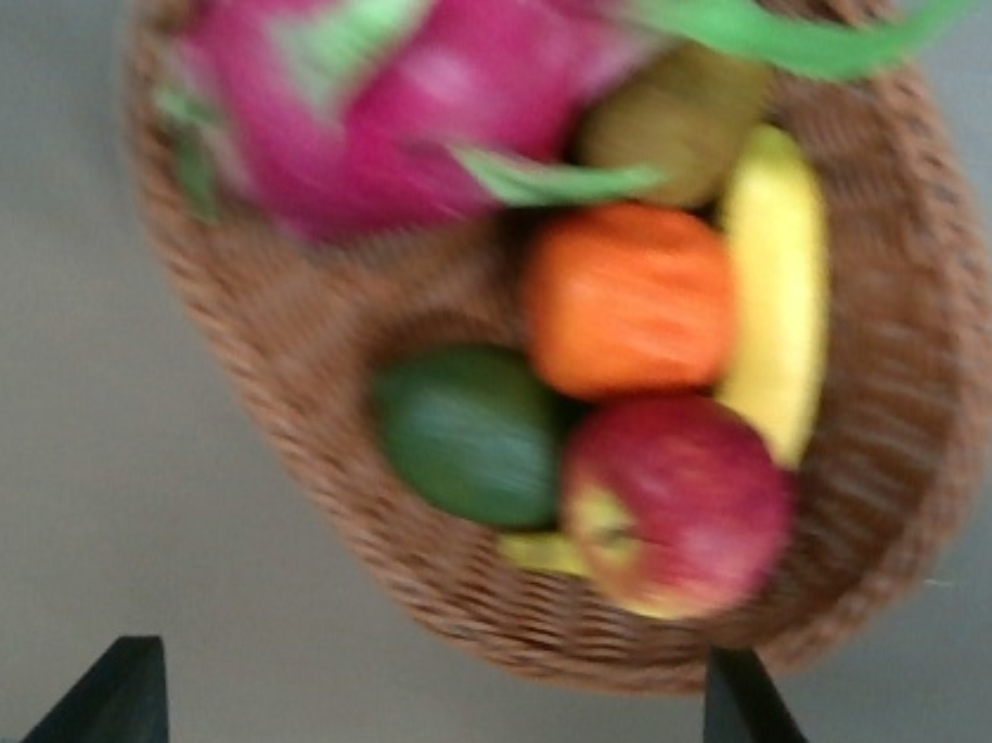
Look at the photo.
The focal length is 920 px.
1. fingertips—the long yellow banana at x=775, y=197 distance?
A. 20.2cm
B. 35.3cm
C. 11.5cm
A.
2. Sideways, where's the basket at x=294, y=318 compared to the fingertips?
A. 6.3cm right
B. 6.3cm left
B.
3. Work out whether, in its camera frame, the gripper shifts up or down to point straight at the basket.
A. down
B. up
B.
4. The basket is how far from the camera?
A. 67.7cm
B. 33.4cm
B.
